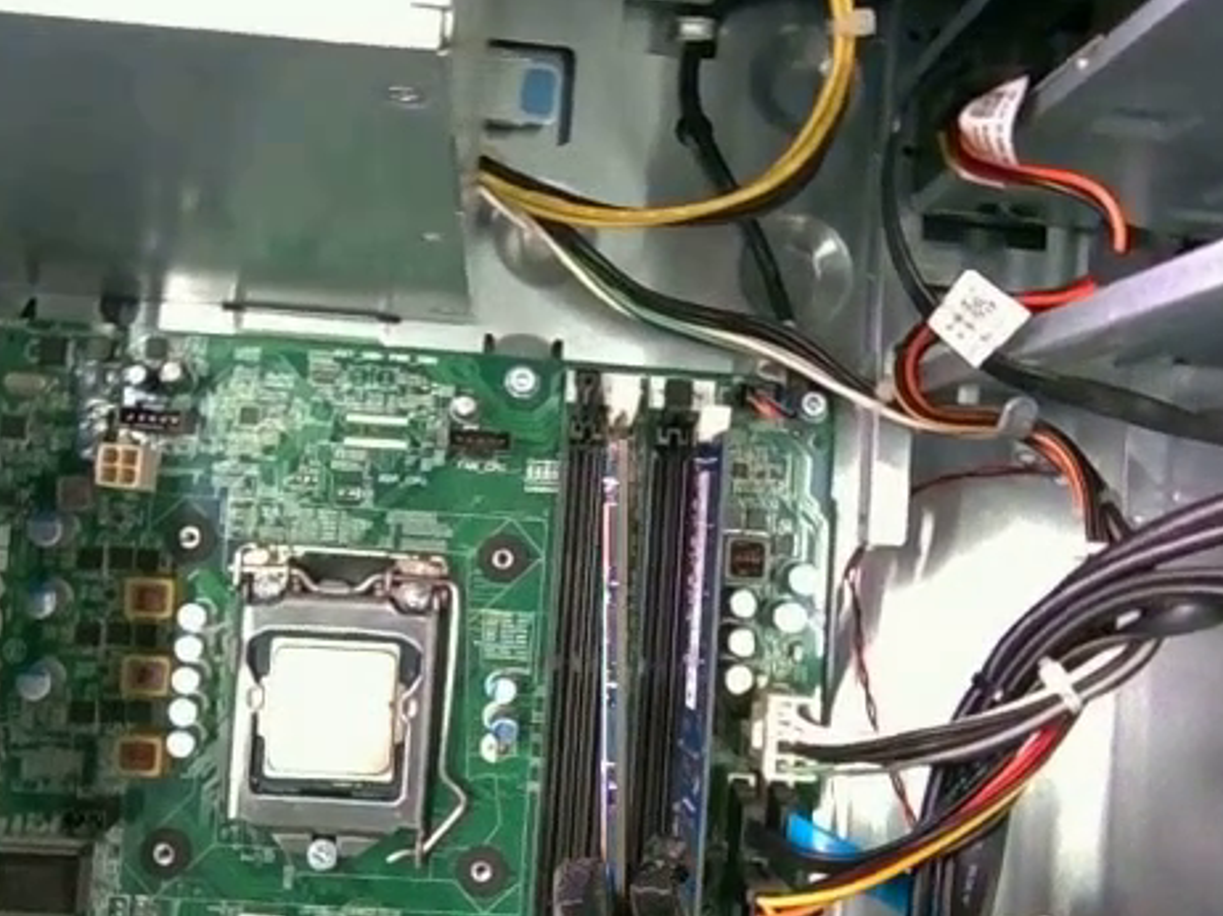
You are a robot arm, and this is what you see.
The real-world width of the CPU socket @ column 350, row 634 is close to 48 millimeters.
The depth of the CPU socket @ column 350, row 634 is 249 millimeters.
